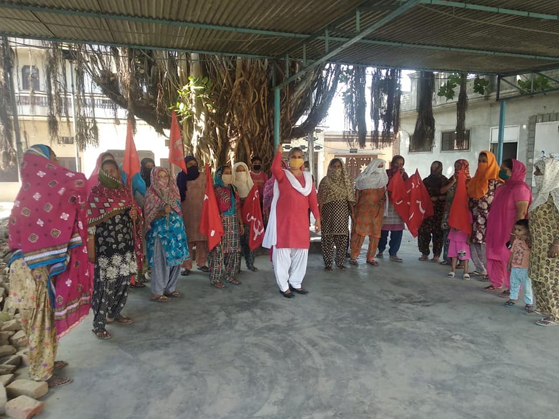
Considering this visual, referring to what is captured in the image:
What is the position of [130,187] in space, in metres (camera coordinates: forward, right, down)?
(3.72, -1.39, -0.20)

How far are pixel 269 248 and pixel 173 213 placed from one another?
1.16 m

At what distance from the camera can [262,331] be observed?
3508 mm

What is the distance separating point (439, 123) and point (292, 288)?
41.1 ft

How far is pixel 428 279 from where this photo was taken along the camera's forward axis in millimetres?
5152

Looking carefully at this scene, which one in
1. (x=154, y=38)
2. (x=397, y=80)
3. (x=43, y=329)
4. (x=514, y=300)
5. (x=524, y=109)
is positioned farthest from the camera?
(x=524, y=109)

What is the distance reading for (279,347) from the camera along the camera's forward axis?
3201mm

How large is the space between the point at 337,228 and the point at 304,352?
248cm

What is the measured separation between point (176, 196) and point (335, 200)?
2199mm

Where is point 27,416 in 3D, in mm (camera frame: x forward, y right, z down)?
(2223, -1409, 1158)

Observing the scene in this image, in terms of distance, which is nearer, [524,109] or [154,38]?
[154,38]

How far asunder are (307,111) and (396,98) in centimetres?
200

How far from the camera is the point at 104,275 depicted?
339 centimetres

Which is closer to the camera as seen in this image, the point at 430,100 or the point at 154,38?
the point at 154,38

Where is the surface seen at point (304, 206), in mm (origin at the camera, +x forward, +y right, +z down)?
(4461, 284, -29)

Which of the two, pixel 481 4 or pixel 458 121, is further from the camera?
pixel 458 121

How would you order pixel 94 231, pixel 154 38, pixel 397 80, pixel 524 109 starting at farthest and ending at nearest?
pixel 524 109 > pixel 397 80 > pixel 154 38 > pixel 94 231

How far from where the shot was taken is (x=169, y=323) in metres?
3.68

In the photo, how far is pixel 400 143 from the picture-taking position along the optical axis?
17.4 metres

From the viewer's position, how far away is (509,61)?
22.8 feet

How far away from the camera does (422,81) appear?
8.91 meters

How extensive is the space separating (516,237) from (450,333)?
49.2 inches

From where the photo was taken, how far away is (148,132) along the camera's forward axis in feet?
59.1
